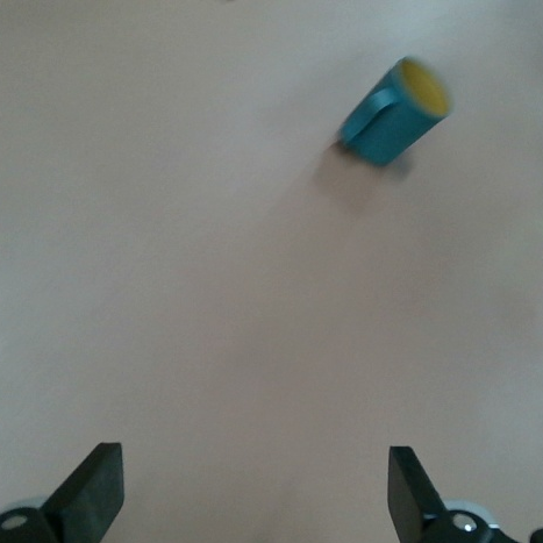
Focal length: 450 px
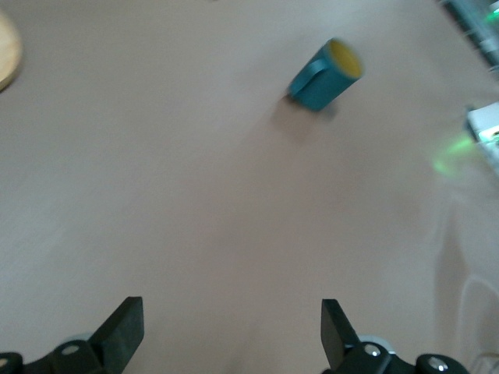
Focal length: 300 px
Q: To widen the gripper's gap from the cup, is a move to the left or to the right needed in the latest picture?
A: left
